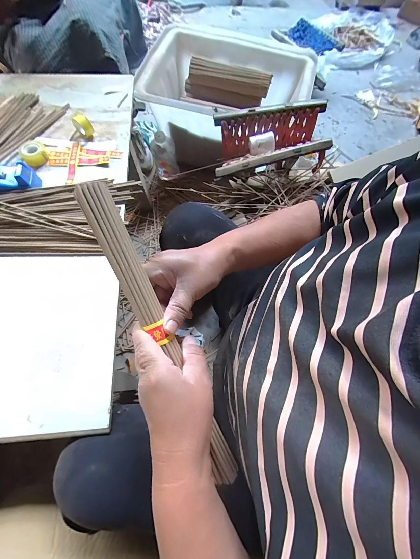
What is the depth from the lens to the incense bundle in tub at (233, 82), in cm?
99.0
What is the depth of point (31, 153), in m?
0.481
